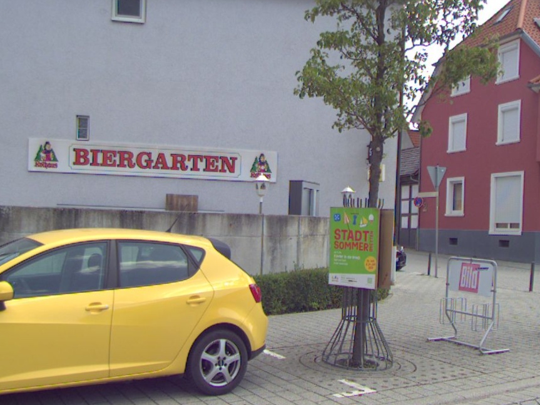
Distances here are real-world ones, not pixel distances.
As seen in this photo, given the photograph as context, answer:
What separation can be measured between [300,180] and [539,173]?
18.7 metres

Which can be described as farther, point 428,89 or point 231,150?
point 231,150

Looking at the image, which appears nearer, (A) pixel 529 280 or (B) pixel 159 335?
(B) pixel 159 335

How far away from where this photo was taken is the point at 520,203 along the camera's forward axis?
2863 centimetres

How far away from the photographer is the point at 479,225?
31.1m

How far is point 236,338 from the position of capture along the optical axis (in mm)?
5621

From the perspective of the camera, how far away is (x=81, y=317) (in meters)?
4.86

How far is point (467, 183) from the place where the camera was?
3202 cm

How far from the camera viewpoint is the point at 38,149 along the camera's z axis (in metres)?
14.4

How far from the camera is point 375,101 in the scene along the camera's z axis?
694 centimetres

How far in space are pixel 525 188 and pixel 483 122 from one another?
4.41 m

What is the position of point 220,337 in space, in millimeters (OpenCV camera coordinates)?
(-451, 1173, 5503)

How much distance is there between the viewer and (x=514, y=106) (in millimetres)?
29428

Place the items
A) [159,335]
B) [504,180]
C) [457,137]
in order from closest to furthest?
[159,335] → [504,180] → [457,137]

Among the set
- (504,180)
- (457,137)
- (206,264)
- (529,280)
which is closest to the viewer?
(206,264)

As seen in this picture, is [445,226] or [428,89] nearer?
[428,89]

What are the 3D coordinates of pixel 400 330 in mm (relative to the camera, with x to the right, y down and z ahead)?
(1841, 1749, 8700)

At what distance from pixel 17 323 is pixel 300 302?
688cm

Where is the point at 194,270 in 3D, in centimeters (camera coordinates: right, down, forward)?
(-69, 59, 555)

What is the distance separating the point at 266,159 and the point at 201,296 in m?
10.3

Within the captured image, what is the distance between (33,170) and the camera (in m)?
14.4

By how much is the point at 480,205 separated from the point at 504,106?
4.71 m

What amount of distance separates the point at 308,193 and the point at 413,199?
23.8 m
